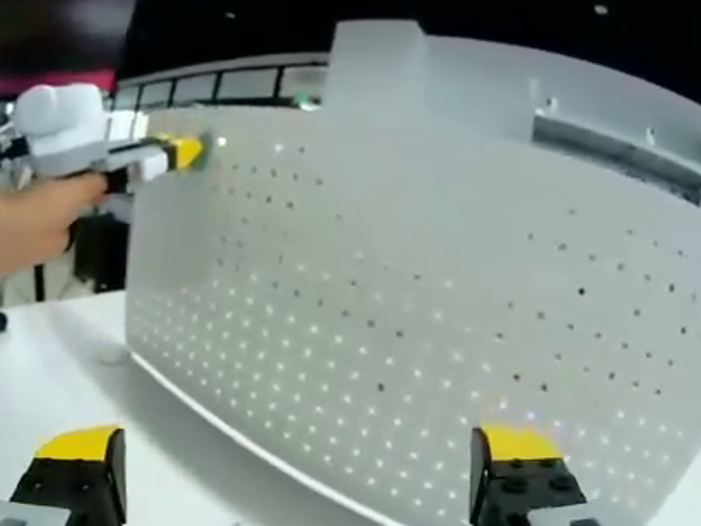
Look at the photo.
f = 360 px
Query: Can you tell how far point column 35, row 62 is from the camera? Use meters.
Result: approx. 0.492 m
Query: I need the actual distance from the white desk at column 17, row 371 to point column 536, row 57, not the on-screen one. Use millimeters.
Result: approx. 3222 mm
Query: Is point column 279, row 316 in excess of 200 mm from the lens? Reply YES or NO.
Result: YES
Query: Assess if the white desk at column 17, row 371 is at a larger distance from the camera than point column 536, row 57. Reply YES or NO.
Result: NO
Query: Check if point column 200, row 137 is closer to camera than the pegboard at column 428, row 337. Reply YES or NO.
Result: NO
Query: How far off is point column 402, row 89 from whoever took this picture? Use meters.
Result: approx. 2.612 m
